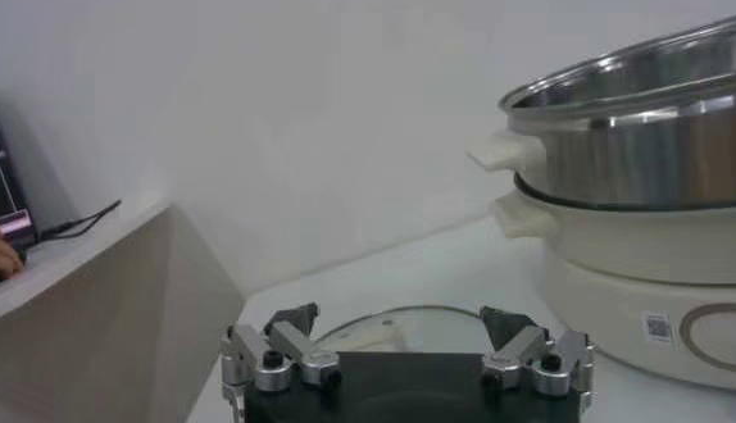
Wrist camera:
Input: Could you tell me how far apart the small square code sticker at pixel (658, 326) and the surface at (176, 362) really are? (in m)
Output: Close to 0.780 m.
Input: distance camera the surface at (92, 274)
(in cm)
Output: Looks like 73.9 cm.
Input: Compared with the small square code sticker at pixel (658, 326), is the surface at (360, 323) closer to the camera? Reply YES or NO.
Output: NO.
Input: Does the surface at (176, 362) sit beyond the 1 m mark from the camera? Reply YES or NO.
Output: NO.
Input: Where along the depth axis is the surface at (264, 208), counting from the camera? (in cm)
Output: It's 69.9 cm away.
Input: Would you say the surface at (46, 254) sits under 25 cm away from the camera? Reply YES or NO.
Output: NO.
